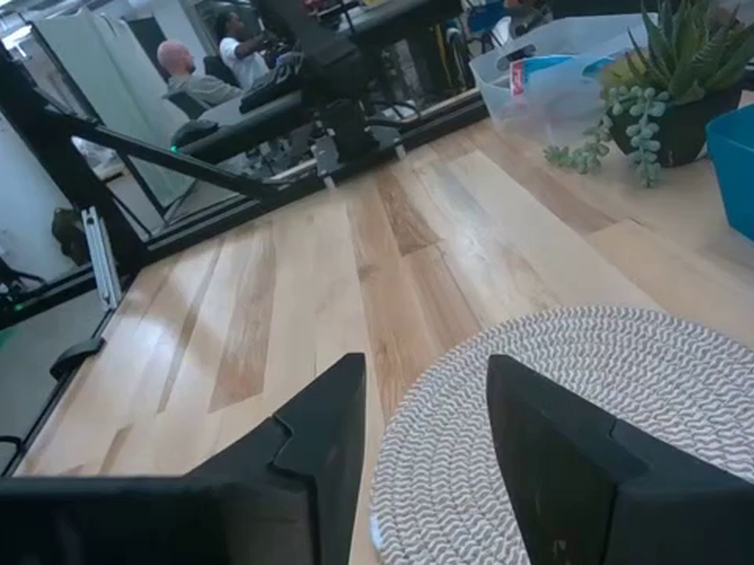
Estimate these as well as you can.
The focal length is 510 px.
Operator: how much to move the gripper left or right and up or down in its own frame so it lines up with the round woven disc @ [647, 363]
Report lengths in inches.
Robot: 4.8 in to the right, then 2.7 in down
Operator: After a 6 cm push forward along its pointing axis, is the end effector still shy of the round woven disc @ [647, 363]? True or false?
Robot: True
